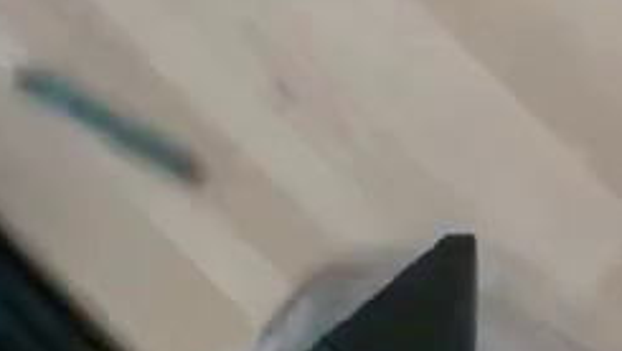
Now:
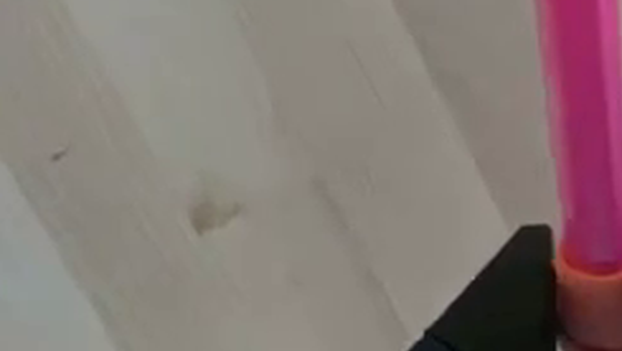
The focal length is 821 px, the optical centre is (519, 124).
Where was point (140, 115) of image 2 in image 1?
out of view
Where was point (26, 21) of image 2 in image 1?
out of view
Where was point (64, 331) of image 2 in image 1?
[477, 97]
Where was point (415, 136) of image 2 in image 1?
out of view
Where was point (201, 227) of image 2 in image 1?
out of view
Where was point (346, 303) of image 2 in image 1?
out of view
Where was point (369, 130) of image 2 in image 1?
out of view
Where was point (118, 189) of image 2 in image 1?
out of view
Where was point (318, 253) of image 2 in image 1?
out of view
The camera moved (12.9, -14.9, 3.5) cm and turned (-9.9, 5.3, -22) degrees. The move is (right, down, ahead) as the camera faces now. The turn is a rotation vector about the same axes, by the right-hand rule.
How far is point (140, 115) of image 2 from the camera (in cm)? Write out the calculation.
Same point in image 1: out of view, so can't triangulate
Depth by eye ~ 26.7 cm
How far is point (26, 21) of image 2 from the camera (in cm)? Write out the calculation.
Same point in image 1: out of view, so can't triangulate
Depth by eye ~ 26.2 cm
